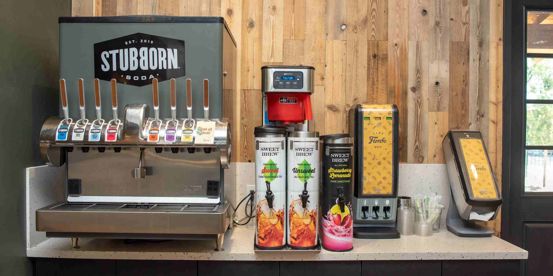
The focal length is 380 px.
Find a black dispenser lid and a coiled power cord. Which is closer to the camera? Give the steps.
Black dispenser lid: at (271, 129), depth ≈ 153.6 cm
Coiled power cord: at (245, 208), depth ≈ 192.4 cm
Depths: 153.6 < 192.4
Answer: black dispenser lid
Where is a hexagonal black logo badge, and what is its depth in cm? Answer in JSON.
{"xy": [139, 59], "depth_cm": 157.1}
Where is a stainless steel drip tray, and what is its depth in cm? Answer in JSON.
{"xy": [135, 218], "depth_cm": 145.7}
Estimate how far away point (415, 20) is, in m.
2.094
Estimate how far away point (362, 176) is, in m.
1.829
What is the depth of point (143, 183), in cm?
160.0
